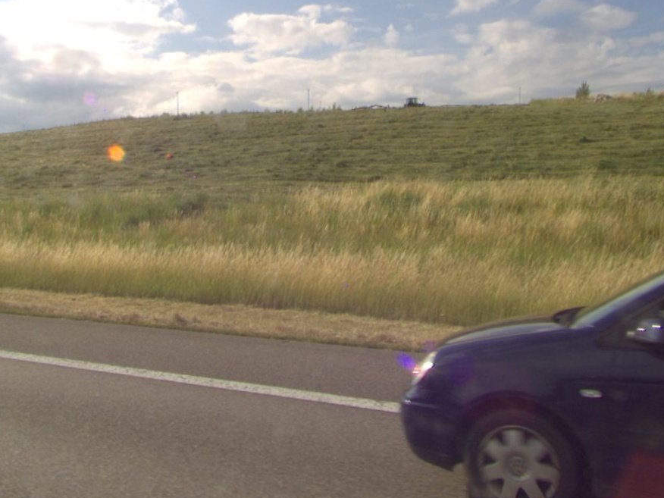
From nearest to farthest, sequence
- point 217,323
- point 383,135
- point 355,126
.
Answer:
point 217,323 → point 383,135 → point 355,126

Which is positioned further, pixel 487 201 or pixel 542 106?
pixel 542 106

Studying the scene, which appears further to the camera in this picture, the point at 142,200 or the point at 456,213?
the point at 142,200

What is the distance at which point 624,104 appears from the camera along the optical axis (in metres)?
72.3

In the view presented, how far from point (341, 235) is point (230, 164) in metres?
28.4

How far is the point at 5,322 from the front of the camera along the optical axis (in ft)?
35.8

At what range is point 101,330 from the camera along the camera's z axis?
10.4 meters

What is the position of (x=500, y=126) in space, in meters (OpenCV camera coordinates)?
(13.03, -9.22, 59.75)

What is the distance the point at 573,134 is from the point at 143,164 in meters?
30.4

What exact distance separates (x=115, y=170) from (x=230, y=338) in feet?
153

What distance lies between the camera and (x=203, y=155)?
57197 mm

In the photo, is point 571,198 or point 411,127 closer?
point 571,198

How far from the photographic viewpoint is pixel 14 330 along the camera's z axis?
32.9 ft

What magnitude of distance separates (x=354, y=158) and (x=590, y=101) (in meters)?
39.5

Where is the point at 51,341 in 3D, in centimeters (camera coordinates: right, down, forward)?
(-355, 113, 916)

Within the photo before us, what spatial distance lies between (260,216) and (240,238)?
6.59 meters

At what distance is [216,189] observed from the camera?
41.0m

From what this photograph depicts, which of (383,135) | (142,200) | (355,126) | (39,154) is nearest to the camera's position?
(142,200)

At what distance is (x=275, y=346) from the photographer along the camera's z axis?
932cm

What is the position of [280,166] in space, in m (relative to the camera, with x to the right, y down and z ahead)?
(-3.35, -5.09, 47.30)

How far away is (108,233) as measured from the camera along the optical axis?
98.3 feet

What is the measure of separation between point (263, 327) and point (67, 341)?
108 inches

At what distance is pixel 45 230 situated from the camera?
29.6 meters
